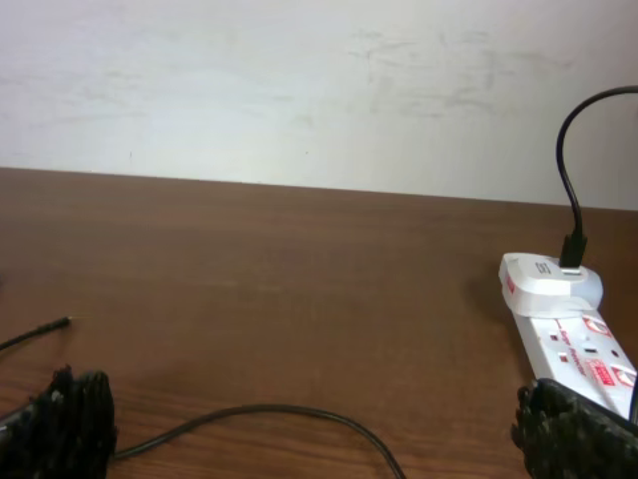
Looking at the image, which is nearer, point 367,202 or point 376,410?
point 376,410

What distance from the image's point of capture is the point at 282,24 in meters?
0.53

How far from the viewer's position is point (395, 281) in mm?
430

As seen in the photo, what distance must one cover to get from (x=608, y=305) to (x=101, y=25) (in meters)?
0.67

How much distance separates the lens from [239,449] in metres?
0.27

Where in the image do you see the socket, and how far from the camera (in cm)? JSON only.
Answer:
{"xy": [573, 333], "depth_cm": 32.8}

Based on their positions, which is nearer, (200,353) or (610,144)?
(200,353)

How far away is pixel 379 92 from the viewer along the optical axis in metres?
0.56

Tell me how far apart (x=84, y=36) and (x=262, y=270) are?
0.41 m

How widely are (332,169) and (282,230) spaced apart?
0.15 m

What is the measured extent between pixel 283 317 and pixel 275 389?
8.0 cm

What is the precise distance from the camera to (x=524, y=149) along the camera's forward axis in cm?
56.8

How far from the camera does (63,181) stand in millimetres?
636

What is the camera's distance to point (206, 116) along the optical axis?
23.65 inches

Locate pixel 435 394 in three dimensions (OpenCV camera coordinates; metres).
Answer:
(0.084, 0.111, 0.309)

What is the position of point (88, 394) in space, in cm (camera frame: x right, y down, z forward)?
(-4.6, 3.1, 8.5)

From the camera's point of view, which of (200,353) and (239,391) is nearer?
(239,391)

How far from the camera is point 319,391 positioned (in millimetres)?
309
